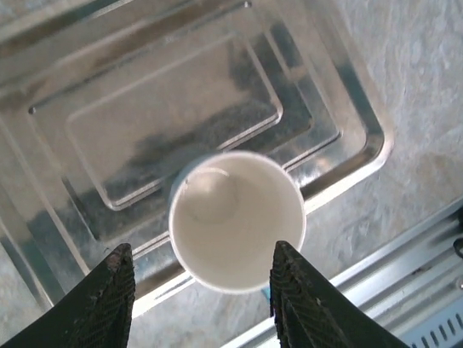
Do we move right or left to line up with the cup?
right
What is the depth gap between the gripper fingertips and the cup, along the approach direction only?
14.6 centimetres
